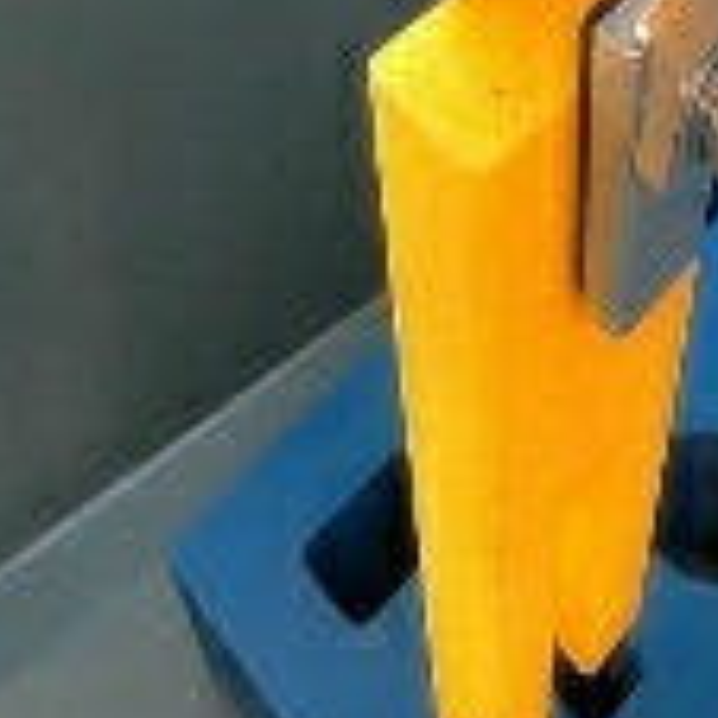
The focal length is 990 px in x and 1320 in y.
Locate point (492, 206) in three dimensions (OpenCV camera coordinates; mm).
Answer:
(17, -15, 127)

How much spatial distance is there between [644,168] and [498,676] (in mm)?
103

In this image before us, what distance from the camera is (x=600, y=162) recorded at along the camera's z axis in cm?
12.8

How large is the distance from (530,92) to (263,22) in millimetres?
247

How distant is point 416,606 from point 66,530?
0.497ft

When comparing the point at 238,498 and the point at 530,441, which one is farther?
the point at 238,498

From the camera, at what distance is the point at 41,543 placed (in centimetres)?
37.4

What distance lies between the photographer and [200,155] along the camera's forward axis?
1.187ft

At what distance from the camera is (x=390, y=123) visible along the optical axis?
132 millimetres

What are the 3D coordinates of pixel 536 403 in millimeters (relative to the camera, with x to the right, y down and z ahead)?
(29, 5, 157)

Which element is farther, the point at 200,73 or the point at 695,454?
the point at 200,73

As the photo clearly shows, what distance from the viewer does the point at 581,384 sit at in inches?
6.42

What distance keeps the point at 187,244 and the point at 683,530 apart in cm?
19.1

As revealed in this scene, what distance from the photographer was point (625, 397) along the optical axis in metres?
0.176

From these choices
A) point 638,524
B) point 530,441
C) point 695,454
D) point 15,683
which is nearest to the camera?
point 530,441

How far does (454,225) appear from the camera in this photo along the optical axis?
0.130 meters

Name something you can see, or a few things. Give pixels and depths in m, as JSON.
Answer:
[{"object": "bar", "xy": [524, 378], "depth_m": 0.151}]

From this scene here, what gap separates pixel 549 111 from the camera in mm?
124
